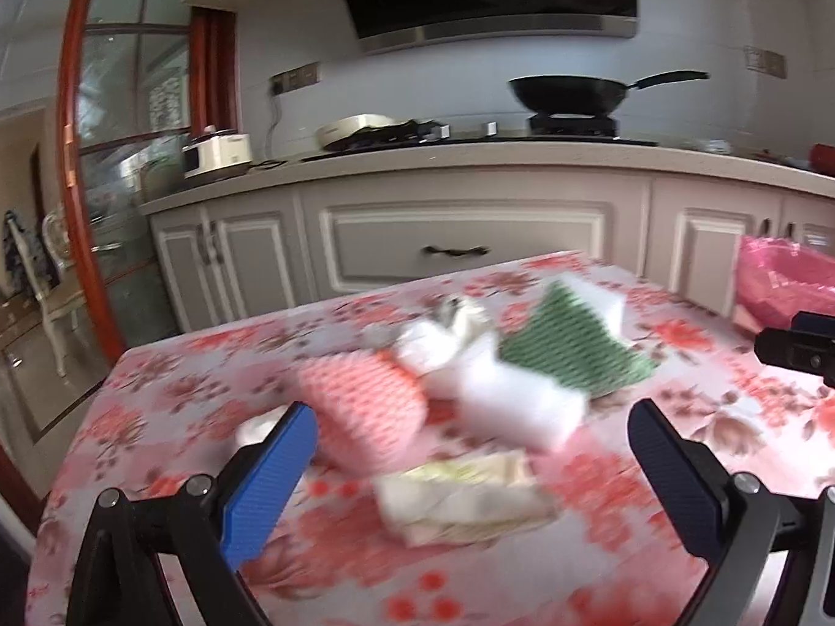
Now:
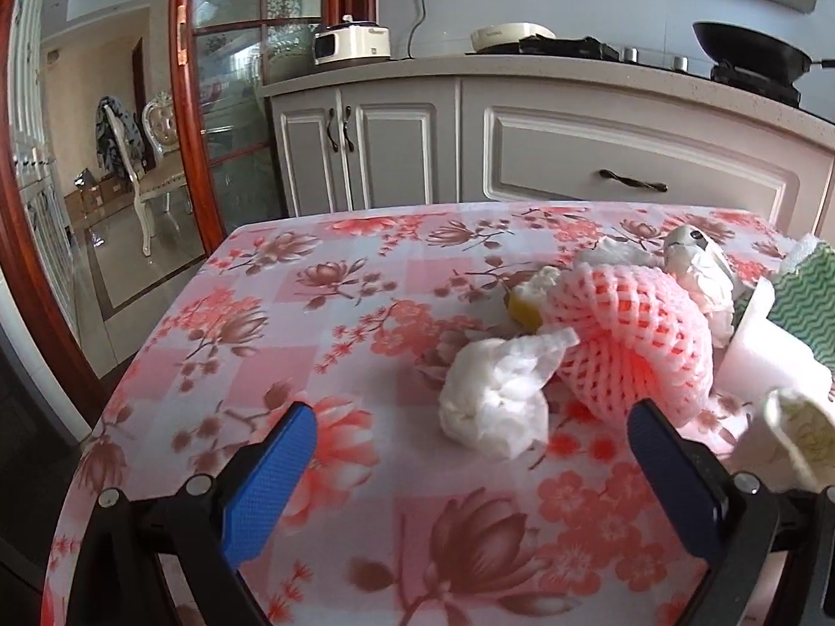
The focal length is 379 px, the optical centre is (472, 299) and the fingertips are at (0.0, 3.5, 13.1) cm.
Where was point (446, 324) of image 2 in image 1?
[257, 413]
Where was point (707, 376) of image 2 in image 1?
[403, 429]
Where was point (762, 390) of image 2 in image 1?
[499, 427]
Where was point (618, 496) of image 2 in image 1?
[356, 520]
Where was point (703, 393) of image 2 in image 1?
[397, 444]
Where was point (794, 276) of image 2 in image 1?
[534, 319]
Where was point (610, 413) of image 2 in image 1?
[345, 463]
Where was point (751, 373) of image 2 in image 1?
[484, 414]
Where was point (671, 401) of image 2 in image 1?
[367, 456]
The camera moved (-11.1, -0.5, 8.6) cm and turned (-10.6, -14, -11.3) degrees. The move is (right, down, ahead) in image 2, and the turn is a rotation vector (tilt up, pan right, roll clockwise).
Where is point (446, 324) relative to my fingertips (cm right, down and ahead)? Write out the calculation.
In image 1: (257, 413)
Lens distortion: too large to triangulate
Depth ~ 26.1 cm
Right of the camera = (x - centre x) * depth / focal length = (446 - 472) * 26.1 / 379 = -1.8 cm
Down from the camera = (y - centre y) * depth / focal length = (324 - 299) * 26.1 / 379 = 1.7 cm
Offset = (right, down, depth) - fingertips = (-1.8, 1.7, 26.1) - (0.0, 3.5, 13.1) = (-1.8, -1.8, 13.0) cm
If I closed now, would that point be between the fingertips? no
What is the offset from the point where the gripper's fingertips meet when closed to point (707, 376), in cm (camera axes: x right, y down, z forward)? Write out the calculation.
In image 1: (403, 429)
Lens distortion: too large to triangulate
Depth ~ 14.7 cm
Right of the camera ~ 10.7 cm
Down from the camera ~ 3.5 cm
Offset = (right, down, depth) - fingertips = (10.7, 3.5, 14.7) - (0.0, 3.5, 13.1) = (10.7, 0.0, 1.6) cm
If I closed now, would that point be between the fingertips? no
